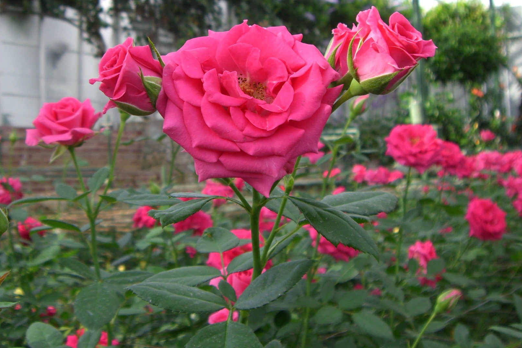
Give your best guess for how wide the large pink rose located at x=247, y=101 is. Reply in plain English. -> In reality, the large pink rose located at x=247, y=101 is 7.0 centimeters wide.
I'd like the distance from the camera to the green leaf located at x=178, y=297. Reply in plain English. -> The camera sees the green leaf located at x=178, y=297 at a depth of 22.5 centimeters.
